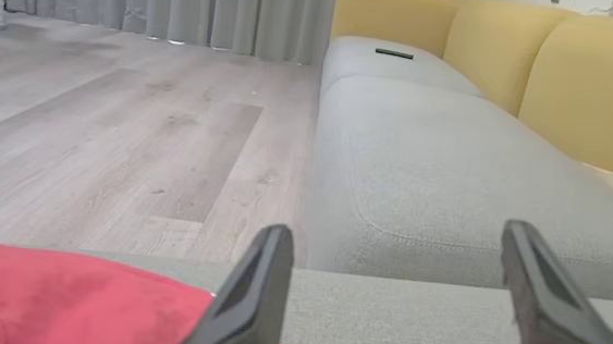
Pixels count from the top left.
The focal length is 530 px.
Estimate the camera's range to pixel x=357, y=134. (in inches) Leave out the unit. 40.5
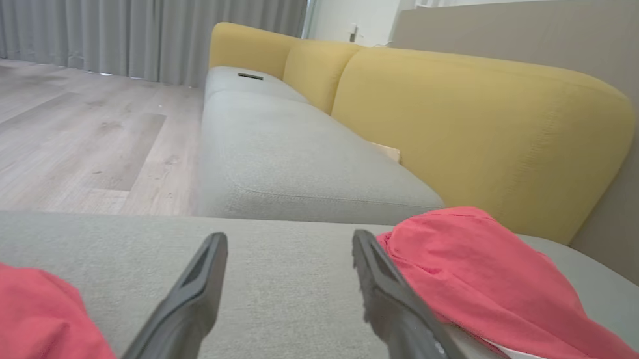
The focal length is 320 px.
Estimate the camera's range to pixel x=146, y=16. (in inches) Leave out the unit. 120.3
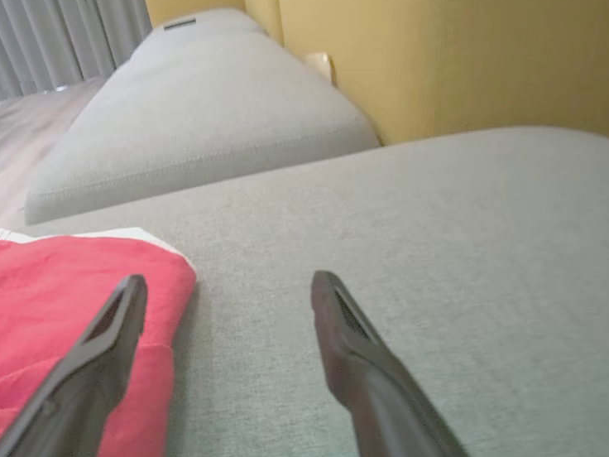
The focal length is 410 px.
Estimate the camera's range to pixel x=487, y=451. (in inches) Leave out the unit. 6.5
